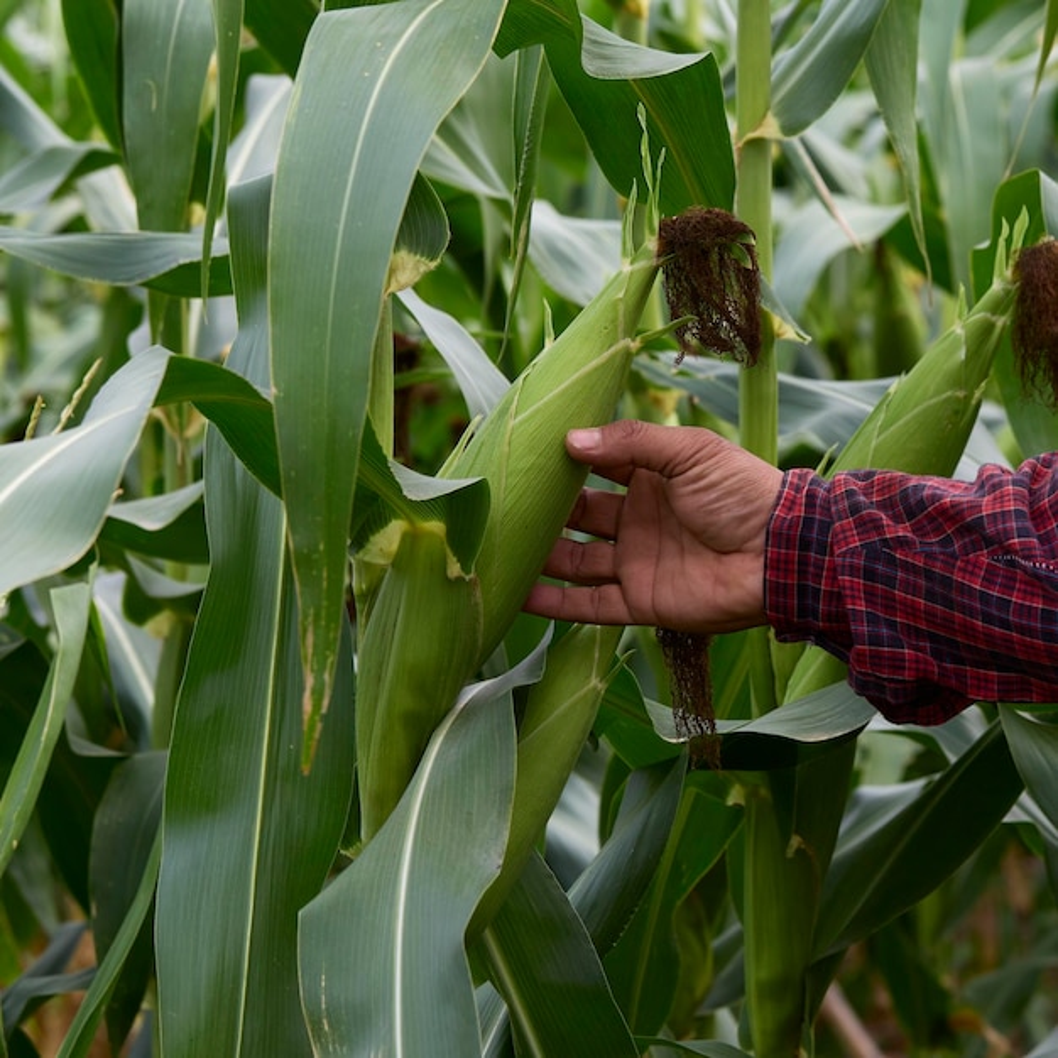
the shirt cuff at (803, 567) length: 0.1 m
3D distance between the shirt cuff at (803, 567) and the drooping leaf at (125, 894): 0.6 m
